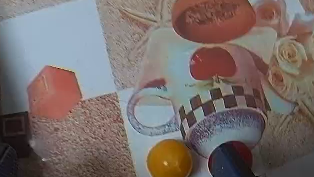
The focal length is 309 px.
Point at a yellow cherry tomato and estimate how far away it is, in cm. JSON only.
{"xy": [168, 161], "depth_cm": 13.2}
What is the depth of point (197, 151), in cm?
14.8
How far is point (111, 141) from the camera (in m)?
0.155
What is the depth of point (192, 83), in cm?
16.2
